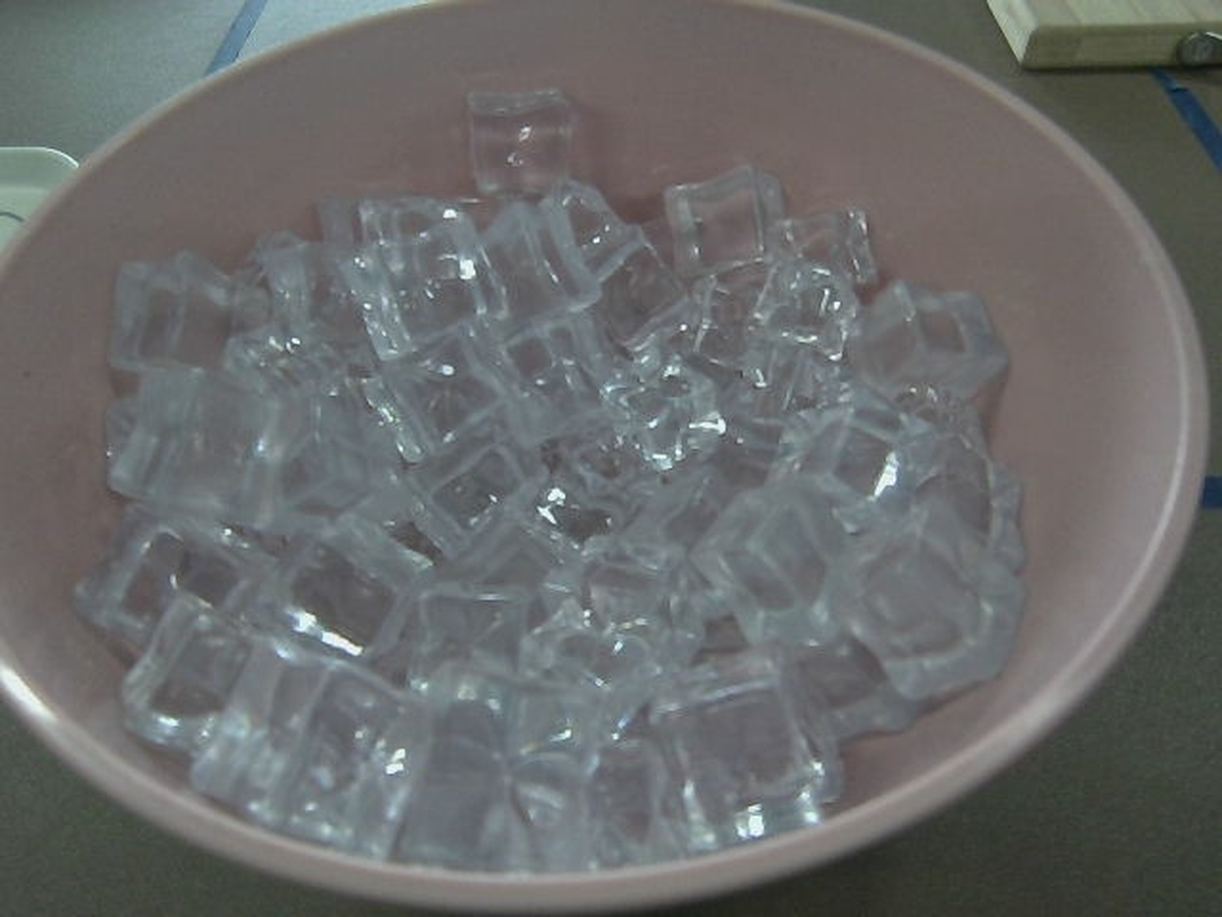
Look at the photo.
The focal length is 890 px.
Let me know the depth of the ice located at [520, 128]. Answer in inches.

Roughly 8.6 in

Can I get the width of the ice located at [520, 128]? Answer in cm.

Roughly 2.4 cm

